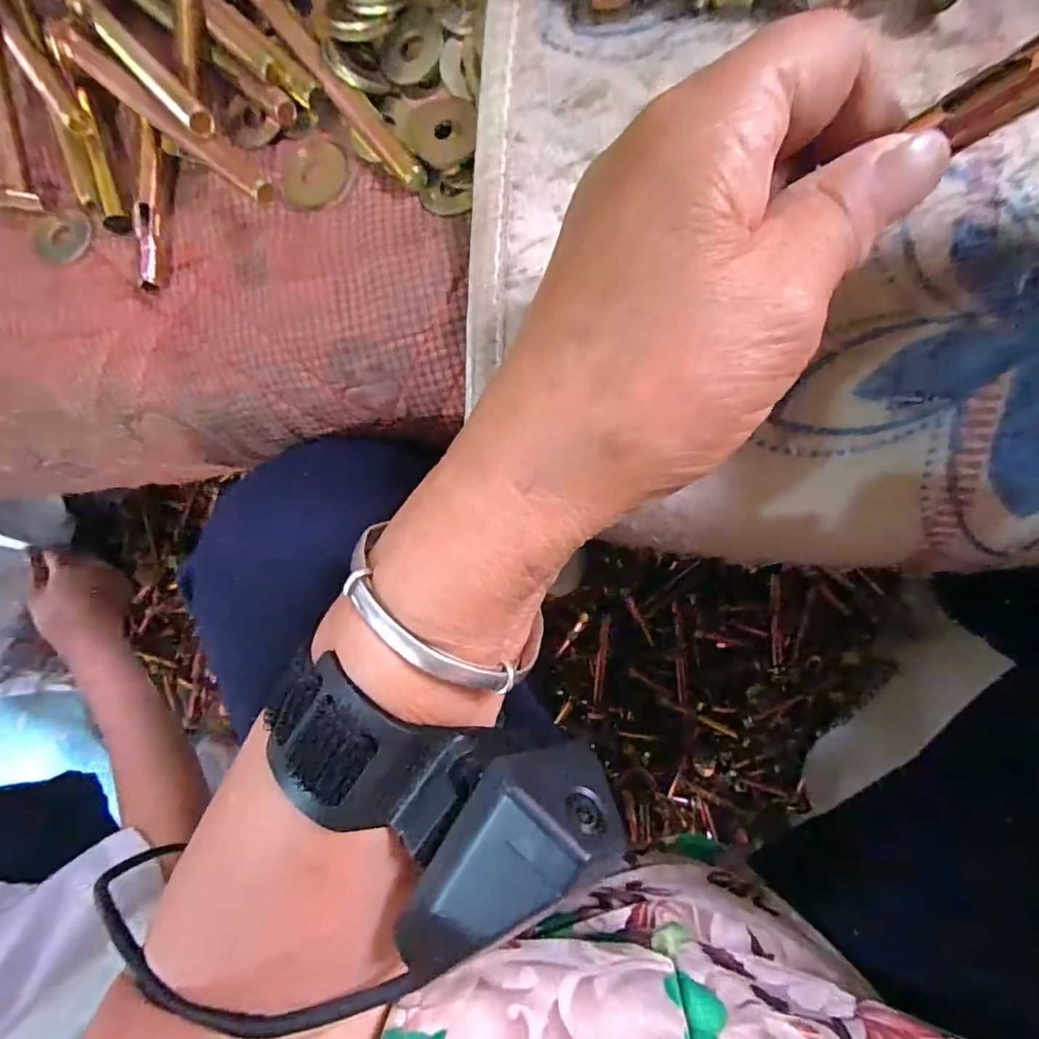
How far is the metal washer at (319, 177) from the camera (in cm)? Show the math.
Opposite edges: (314, 137), (314, 209)
Actual size: about 2.7 cm
Size in the image = 209 - 137 = 72 px
Focal length: about 540 px
Distance = focal length * actual size / size in the image = 540 * 2.7 / 72 = 20.2 cm
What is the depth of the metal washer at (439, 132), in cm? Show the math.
Opposite edges: (440, 95), (440, 170)
Actual size: about 2.7 cm
Size in the image = 170 - 95 = 75 px
Distance = focal length * actual size / size in the image = 540 * 2.7 / 75 = 19.4 cm
